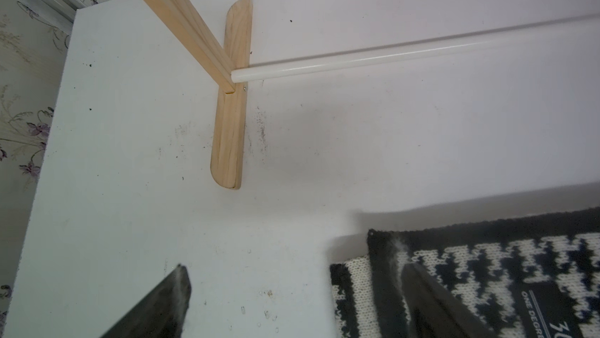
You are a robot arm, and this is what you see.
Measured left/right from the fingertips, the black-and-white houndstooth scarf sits 19.0 centimeters right.
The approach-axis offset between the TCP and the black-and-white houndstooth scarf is 4.9 centimeters.
